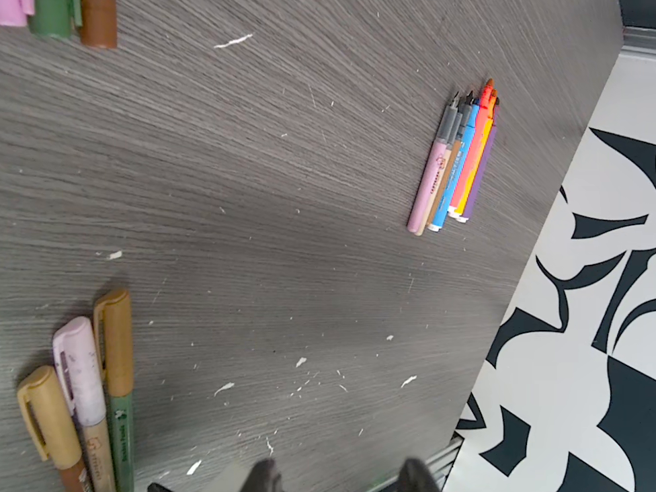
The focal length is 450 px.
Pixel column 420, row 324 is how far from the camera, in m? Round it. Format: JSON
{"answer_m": 0.53}
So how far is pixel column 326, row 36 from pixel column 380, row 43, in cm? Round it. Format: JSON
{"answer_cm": 5}
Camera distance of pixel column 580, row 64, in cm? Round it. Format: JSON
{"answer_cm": 61}
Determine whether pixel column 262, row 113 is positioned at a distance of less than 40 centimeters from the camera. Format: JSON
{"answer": true}
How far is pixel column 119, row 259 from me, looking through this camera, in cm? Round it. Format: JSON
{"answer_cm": 23}
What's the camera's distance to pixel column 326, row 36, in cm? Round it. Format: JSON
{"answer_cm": 27}
